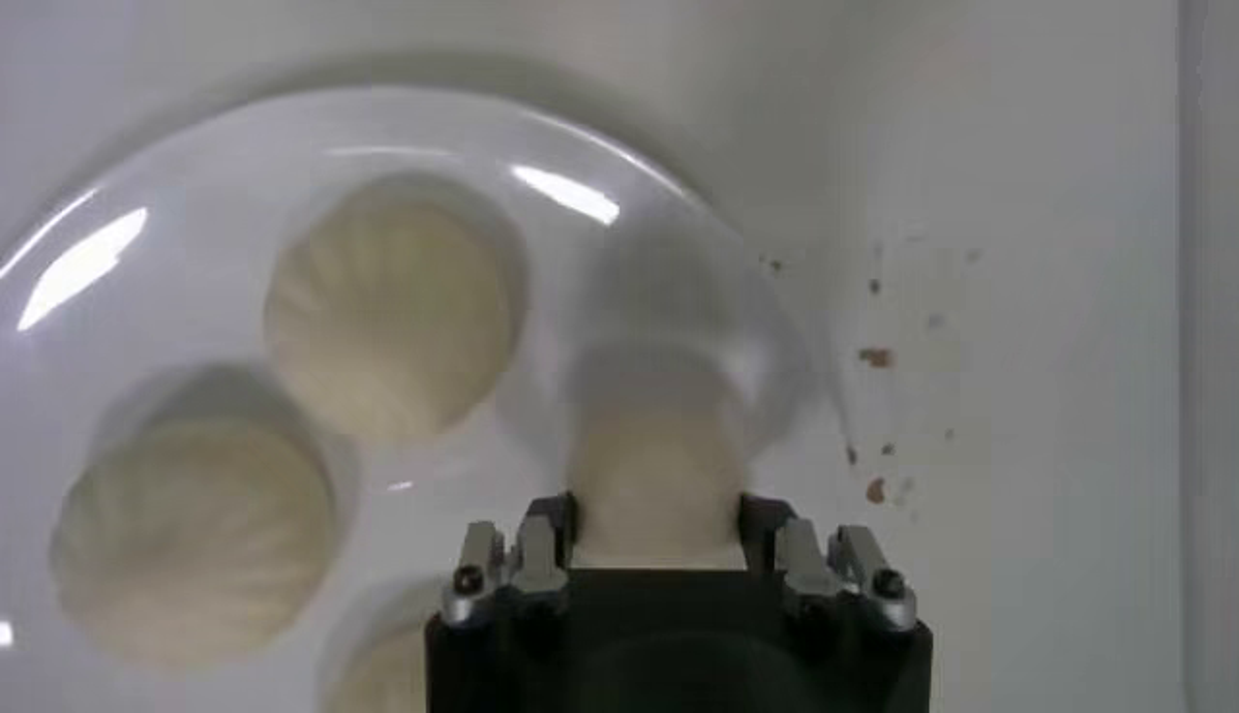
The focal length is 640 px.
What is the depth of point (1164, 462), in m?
0.31
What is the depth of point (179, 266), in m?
0.22
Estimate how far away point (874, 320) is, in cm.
27.9
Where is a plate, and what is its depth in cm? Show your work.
Location: (136, 276)
Endpoints: (219, 117), (435, 586)
Size in pixels = √((435 - 219)² + (586 - 117)²) = 516 px
True size ≈ 18.8 cm
Depth = focal length × true size / size in pixels = 640 × 18.8 / 516 = 23.3 cm
